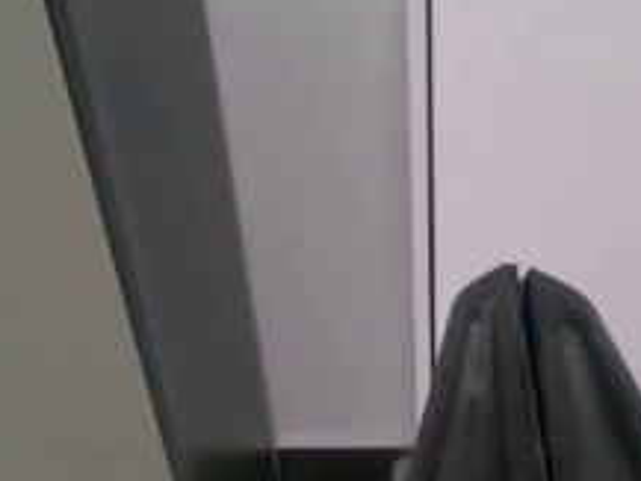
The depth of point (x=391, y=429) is 105.2 cm.
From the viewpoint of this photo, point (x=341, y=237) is 91.4 cm away.
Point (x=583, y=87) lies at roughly 50.6 cm from the camera.
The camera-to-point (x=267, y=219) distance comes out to 91.0 cm.
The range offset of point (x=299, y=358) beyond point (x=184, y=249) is 29.2 cm.
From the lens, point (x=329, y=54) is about 81.4 cm away.
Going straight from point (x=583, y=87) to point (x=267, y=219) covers 44.8 cm.
